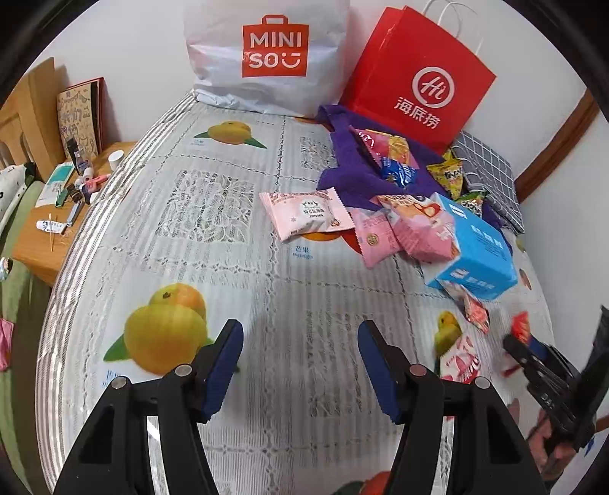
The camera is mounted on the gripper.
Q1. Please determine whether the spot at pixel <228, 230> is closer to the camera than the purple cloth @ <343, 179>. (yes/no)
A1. Yes

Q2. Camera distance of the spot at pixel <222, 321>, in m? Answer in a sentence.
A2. The camera is separated from the spot at pixel <222, 321> by 0.14 m.

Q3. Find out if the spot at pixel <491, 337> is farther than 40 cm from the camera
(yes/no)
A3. No

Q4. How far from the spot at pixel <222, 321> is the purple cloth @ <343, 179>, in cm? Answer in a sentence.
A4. The actual distance between the purple cloth @ <343, 179> and the spot at pixel <222, 321> is close to 17 cm.

